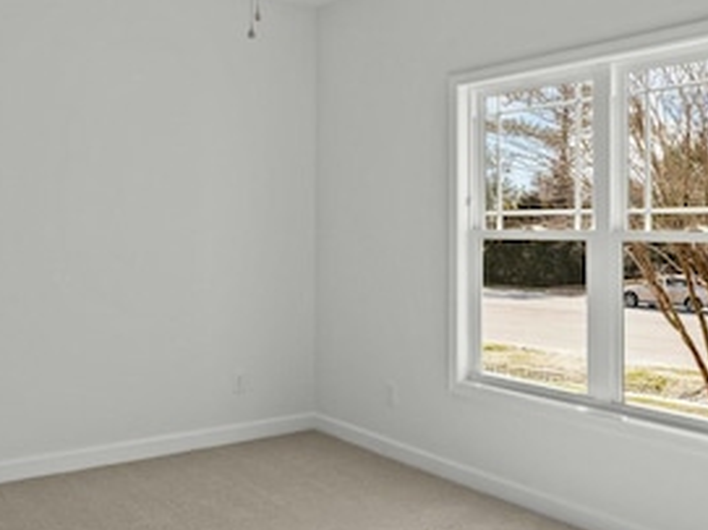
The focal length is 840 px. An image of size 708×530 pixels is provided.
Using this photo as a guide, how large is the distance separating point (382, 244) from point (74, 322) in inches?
68.8

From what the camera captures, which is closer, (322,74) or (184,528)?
(184,528)

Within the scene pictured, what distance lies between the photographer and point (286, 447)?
4903 mm

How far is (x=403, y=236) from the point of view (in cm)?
465

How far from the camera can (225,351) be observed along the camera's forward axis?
495 centimetres

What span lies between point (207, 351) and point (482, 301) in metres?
1.62

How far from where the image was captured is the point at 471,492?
419 centimetres

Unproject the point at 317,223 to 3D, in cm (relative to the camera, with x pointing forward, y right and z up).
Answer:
(530, -24, 27)

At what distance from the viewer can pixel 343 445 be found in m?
4.99

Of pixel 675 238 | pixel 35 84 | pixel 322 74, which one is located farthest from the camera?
pixel 322 74

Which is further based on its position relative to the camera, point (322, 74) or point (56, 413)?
point (322, 74)

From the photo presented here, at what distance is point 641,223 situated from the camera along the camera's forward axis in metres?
3.70

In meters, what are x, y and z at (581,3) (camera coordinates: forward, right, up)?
(3.64, 0.97, 1.13)

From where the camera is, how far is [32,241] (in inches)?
165

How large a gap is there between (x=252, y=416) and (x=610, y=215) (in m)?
2.46

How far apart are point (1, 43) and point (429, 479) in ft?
10.2

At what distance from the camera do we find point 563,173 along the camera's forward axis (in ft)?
13.1

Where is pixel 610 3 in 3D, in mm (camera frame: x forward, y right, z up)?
(3521, 1057, 1093)

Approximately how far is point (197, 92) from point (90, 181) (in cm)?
84

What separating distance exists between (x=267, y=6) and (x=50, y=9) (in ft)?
4.52

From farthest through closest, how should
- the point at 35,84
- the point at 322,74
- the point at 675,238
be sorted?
the point at 322,74 → the point at 35,84 → the point at 675,238

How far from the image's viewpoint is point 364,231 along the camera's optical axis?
194 inches
